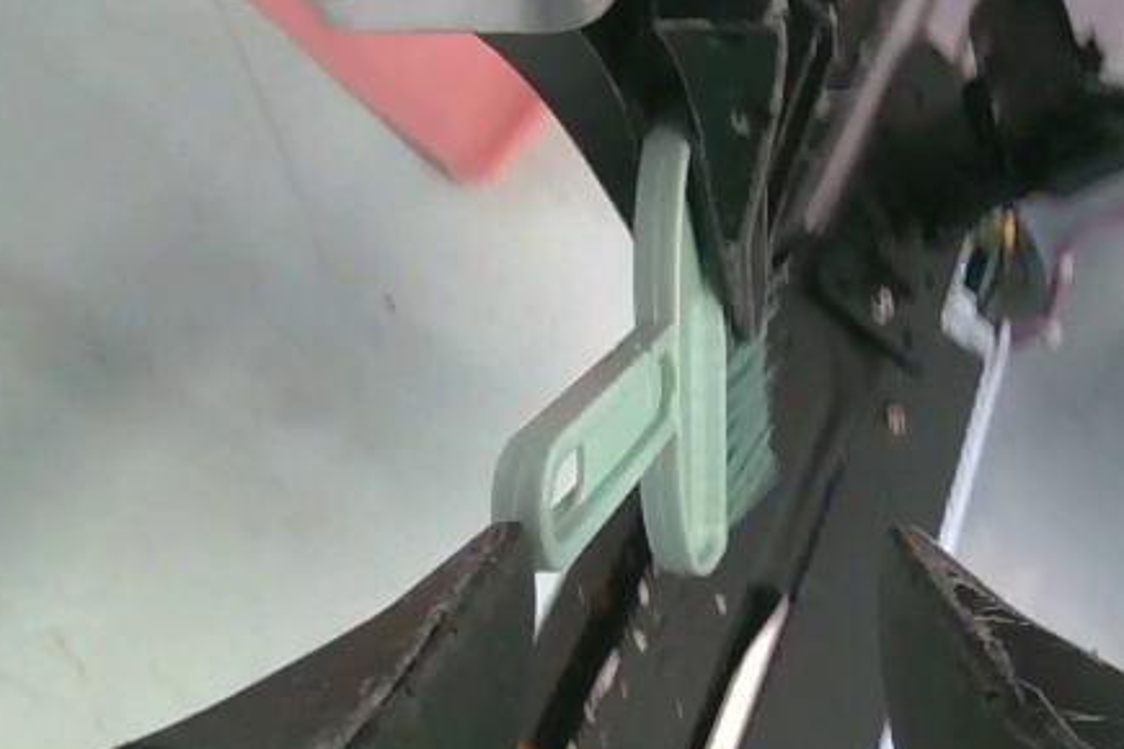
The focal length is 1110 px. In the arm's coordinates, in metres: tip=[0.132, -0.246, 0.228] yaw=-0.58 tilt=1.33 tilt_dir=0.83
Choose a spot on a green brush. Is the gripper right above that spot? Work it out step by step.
Green brush: pixel (655, 427)
Where the gripper would land: (285, 727)
Gap right in the picture ≈ 0.023 m
Gap up in the picture ≈ 0.040 m
Picture right, in the arm's axes = (cos(yaw), sin(yaw)) = (cos(-0.58), sin(-0.58)) = (0.836, -0.548)
Picture up, in the arm's axes = (-sin(yaw), cos(yaw)) = (0.548, 0.836)
Move = gap right × picture right + gap up × picture up = 0.023 × (0.836, -0.548) + 0.040 × (0.548, 0.836) = (0.041, 0.021) m
Goal = tip + move = (0.132, -0.246) + (0.041, 0.021) = (0.173, -0.225) m
Length of the move = √(0.041² + 0.021²) = 0.046 m
Lined up (within 0.02 m)? 0.046 ≥ 0.02, so no
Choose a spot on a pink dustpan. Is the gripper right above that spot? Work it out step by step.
Pink dustpan: pixel (435, 83)
Where the gripper would land: (285, 727)
Gap right in the picture ≈ 0.020 m
Gap up in the picture ≈ 0.239 m
Picture right, in the arm's axes = (cos(yaw), sin(yaw)) = (cos(-0.58), sin(-0.58)) = (0.836, -0.548)
Picture up, in the arm's axes = (-sin(yaw), cos(yaw)) = (0.548, 0.836)
Move = gap right × picture right + gap up × picture up = 0.020 × (0.836, -0.548) + 0.239 × (0.548, 0.836) = (0.148, 0.189) m
Goal = tip + move = (0.132, -0.246) + (0.148, 0.189) = (0.280, -0.057) m
Length of the move = √(0.148² + 0.189²) = 0.240 m
Lined up (within 0.02 m)? 0.240 ≥ 0.02, so no
